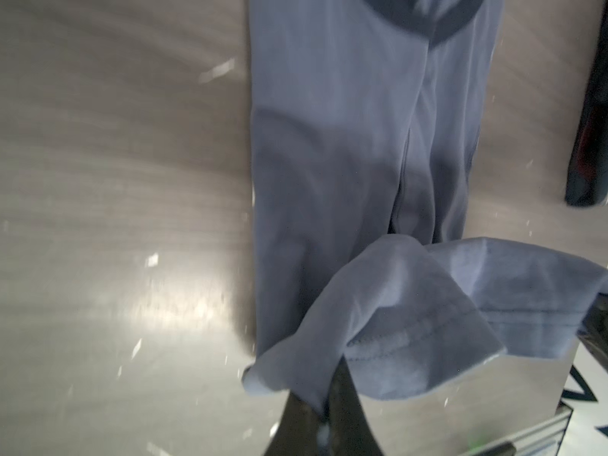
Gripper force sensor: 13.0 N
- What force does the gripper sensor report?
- 13.0 N
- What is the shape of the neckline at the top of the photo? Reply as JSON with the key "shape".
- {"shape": "curved"}
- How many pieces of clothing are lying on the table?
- One
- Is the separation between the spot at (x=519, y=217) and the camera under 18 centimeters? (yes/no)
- No
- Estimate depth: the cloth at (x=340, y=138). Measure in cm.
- 18.5 centimeters
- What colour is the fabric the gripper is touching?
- Greyish blue
